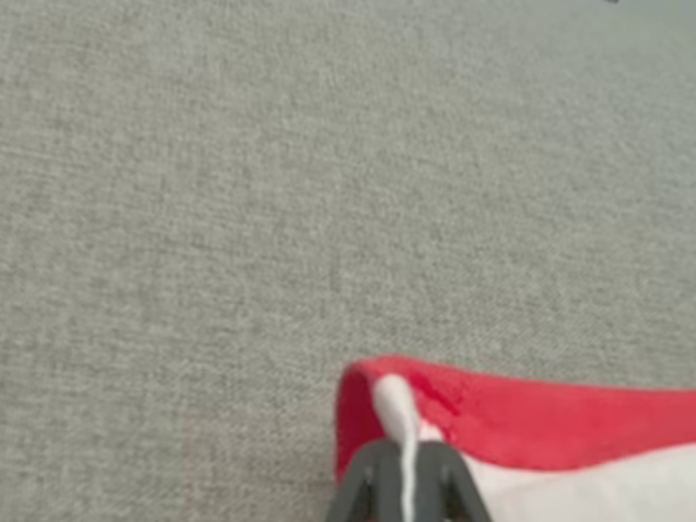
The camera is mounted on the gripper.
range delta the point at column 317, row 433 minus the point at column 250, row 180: -0.039m
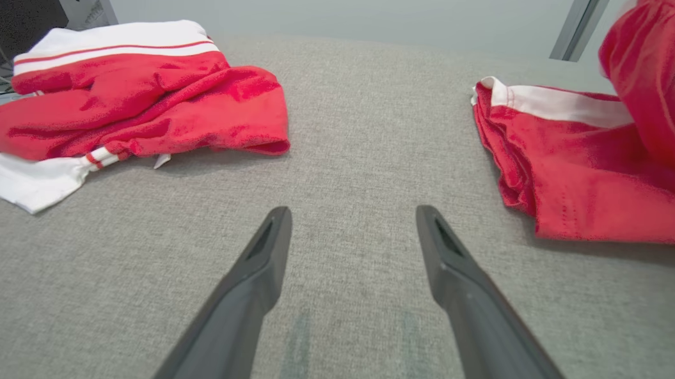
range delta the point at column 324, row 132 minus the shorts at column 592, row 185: 0.076m
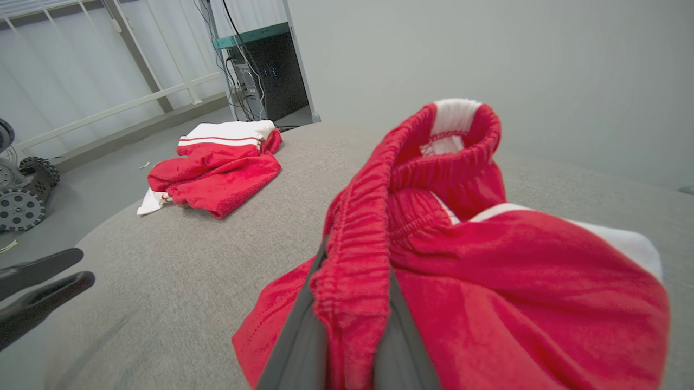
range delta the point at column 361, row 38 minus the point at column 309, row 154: 0.278m
